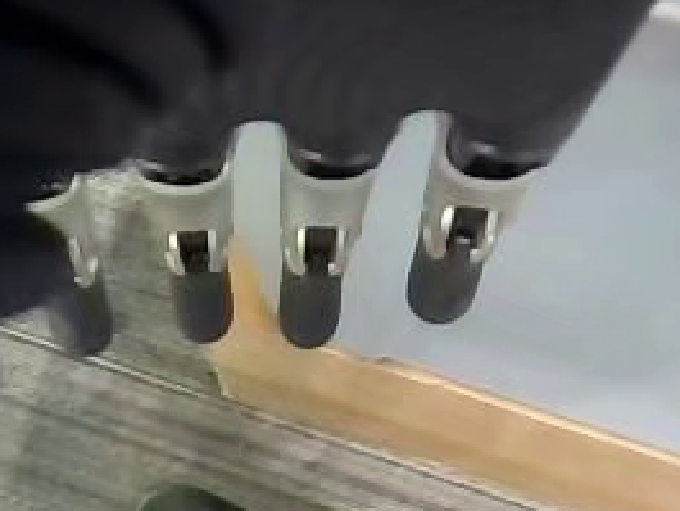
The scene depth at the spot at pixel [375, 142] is 5 in.
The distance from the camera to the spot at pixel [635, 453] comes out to 17 in.
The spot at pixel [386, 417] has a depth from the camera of 20 in.
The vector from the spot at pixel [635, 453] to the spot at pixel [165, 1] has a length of 16 in.
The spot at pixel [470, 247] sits 7 in from the camera.
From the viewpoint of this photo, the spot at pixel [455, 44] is 4 in away.
